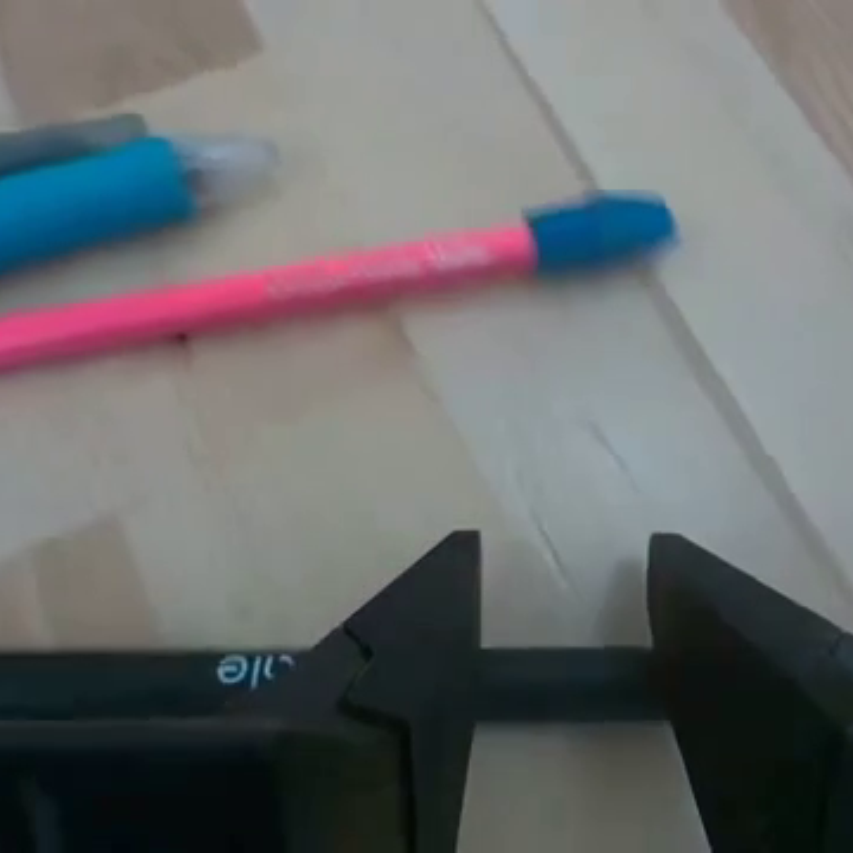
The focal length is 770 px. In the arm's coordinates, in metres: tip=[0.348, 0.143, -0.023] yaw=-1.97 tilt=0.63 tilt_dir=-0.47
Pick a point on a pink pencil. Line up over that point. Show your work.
Pink pencil: pixel (581, 235)
Going straight down, the gripper lands at: (566, 563)
Error right in the image ≈ 0.001 m
Error up in the image ≈ 0.046 m
Image right, in the arm's axes = (cos(yaw), sin(yaw)) = (cos(-1.97), sin(-1.97)) = (-0.389, -0.921)
Image up, in the arm's axes = (-sin(yaw), cos(yaw)) = (0.921, -0.389)
Move = error right × image right + error up × image up = 0.001 × (-0.389, -0.921) + 0.046 × (0.921, -0.389) = (0.042, -0.019) m
New position = tip + move = (0.348, 0.143) + (0.042, -0.019) = (0.390, 0.124) m
Distance to move = √(0.042² + (-0.019)²) = 0.046 m
Lined up before moving (within 0.02 m)? 0.046 ≥ 0.02, so no
